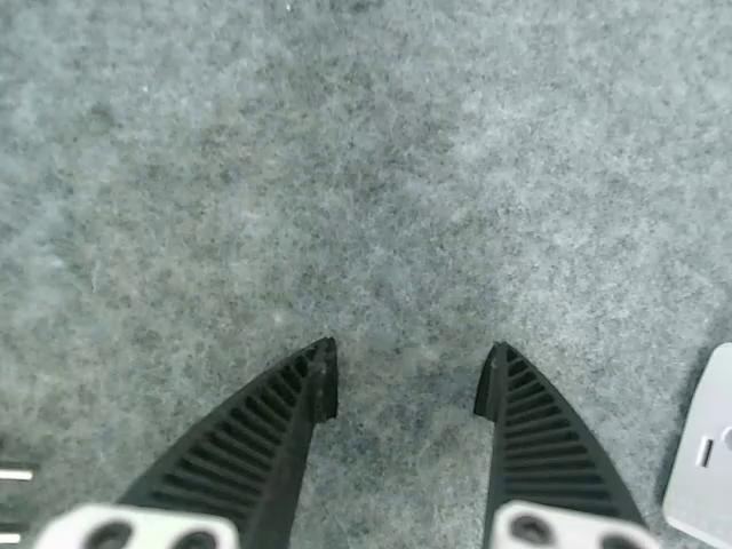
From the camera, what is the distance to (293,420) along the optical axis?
9.8 cm

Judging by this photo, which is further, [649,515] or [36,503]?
[649,515]

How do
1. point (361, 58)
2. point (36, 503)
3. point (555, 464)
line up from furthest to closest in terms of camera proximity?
point (361, 58) → point (36, 503) → point (555, 464)

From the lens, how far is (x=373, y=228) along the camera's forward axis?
0.425 ft

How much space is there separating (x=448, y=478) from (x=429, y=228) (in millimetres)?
63

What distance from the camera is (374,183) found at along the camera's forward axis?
0.428 feet

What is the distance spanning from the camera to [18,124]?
117 mm

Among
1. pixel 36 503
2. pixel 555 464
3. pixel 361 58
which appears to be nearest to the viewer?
pixel 555 464

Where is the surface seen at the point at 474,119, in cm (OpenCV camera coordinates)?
(2.6, -4.1, 13.7)

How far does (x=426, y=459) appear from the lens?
12.7 centimetres

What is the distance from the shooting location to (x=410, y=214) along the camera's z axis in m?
0.131

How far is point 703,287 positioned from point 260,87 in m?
0.131

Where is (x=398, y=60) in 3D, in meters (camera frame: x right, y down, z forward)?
(0.006, -0.056, 0.134)

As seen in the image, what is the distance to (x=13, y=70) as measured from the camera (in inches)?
4.62

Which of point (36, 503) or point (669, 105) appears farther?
point (669, 105)

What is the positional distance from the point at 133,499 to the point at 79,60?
99 millimetres

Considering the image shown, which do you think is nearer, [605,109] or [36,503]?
[36,503]

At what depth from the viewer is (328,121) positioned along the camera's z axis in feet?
0.425

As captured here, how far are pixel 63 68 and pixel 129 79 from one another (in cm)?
1.5

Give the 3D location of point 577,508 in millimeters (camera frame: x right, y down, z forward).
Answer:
(32, 37, 82)

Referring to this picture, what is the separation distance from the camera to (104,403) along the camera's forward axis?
11.5 cm

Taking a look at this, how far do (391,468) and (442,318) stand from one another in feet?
0.127

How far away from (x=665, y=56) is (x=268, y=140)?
0.115 meters
